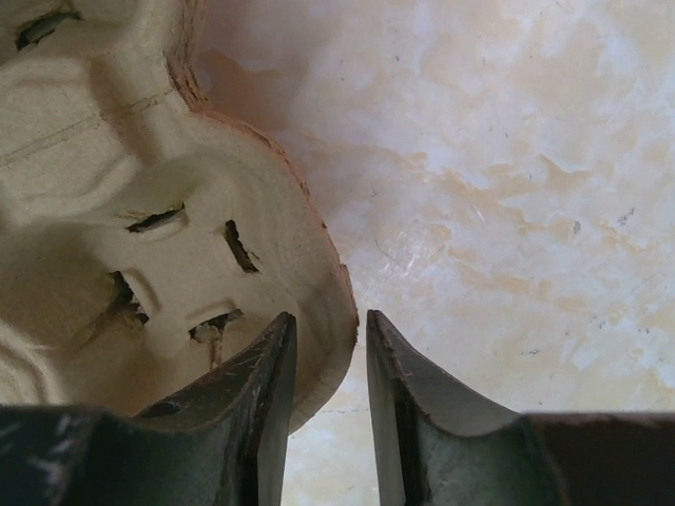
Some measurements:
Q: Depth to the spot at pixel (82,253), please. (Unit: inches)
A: Estimated at 6.0in.
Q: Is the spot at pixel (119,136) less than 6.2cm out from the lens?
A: no
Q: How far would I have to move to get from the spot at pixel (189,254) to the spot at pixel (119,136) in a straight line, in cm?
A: Roughly 5.7cm.
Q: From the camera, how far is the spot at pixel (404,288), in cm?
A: About 22.0cm from the camera.
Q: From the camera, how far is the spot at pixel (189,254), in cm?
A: That's 16.5cm.
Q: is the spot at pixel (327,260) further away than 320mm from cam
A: no
